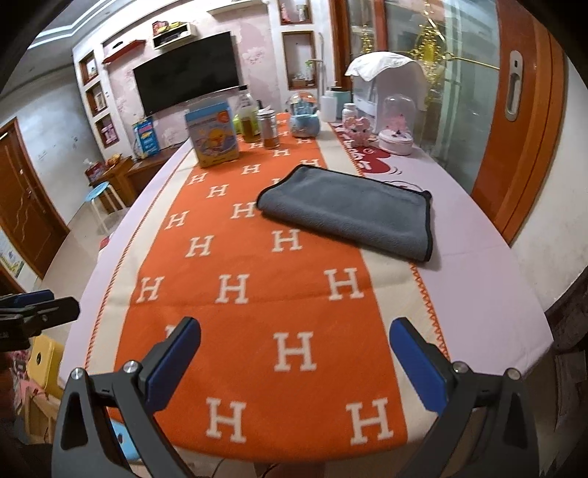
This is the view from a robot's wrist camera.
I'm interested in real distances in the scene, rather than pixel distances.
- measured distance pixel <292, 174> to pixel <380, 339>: 36 cm.
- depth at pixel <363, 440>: 16 cm.
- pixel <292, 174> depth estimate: 45 cm.
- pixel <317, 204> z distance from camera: 38 cm.
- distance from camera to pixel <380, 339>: 23 cm.
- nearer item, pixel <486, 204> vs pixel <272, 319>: Pixel <272, 319>.
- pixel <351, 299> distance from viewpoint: 27 cm.
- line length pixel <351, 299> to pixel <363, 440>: 17 cm.
